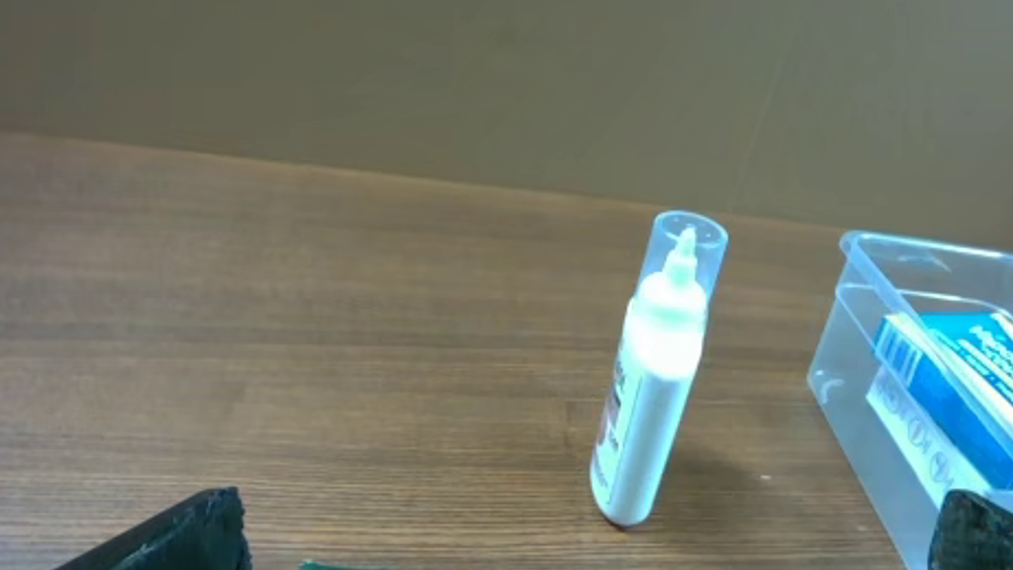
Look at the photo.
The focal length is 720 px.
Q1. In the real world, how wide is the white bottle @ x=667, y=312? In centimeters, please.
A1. 3.0 centimeters.

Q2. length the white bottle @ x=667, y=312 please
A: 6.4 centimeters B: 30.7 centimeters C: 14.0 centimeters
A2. C: 14.0 centimeters

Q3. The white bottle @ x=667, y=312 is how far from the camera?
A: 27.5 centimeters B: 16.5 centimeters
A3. A: 27.5 centimeters

